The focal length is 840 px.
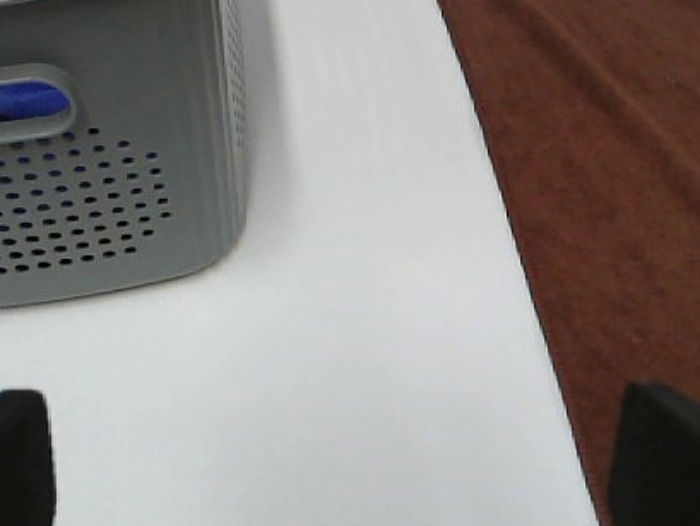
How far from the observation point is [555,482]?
0.379m

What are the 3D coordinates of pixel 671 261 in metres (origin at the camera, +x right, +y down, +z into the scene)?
(0.171, -0.001, 0.456)

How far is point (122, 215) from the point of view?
15.45 inches

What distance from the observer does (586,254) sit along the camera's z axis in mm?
459

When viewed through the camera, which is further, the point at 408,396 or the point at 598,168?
the point at 598,168

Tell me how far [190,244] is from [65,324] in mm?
77

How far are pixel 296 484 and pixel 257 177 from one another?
193 millimetres

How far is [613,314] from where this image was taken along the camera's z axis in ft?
1.425

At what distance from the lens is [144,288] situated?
1.465 ft

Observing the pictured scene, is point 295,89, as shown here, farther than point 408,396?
Yes

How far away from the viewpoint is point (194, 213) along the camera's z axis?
0.410 metres

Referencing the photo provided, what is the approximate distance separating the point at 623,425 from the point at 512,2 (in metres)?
0.532

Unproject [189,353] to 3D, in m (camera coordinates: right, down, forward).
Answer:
(-0.080, 0.045, 0.421)

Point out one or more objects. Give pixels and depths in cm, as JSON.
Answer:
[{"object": "towel", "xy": [678, 143], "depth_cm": 51.3}]

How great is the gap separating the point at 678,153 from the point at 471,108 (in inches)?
4.94

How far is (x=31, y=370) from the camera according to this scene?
0.416 metres

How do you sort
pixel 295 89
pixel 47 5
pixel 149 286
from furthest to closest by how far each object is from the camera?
pixel 295 89
pixel 149 286
pixel 47 5

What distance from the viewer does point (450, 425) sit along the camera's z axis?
15.58 inches
